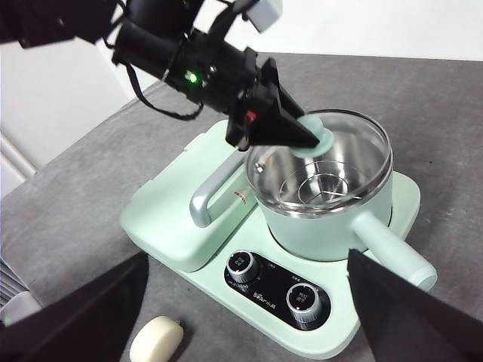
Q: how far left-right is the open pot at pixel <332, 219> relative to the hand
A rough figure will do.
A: right by 82 mm
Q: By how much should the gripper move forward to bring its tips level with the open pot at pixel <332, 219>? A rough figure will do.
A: about 192 mm
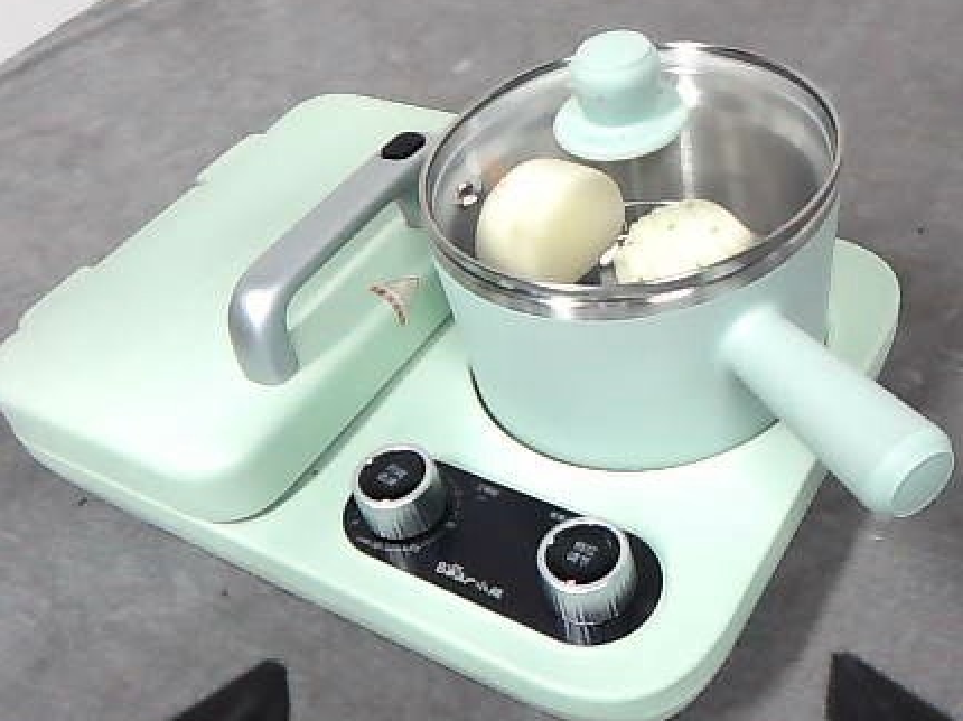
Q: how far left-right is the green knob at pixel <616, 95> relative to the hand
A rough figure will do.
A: right by 21 mm
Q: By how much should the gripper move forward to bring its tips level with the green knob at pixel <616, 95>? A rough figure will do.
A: about 258 mm
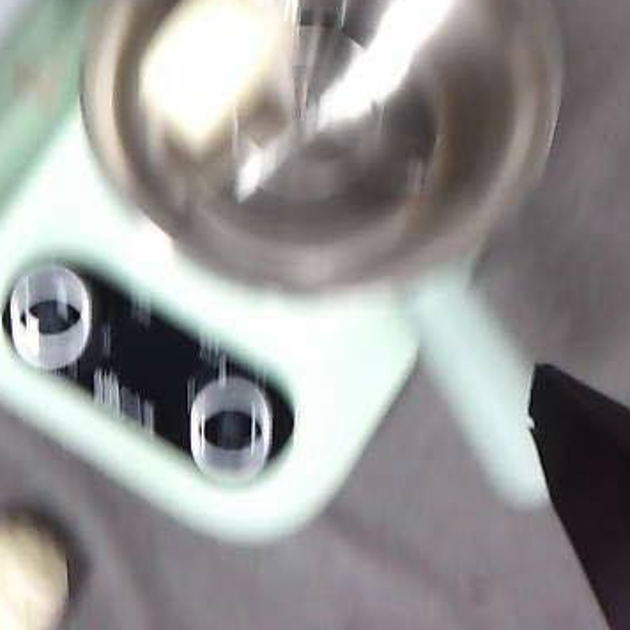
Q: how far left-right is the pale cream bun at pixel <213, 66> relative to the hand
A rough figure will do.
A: left by 8 mm
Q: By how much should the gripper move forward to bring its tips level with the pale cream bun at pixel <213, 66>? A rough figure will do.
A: about 172 mm
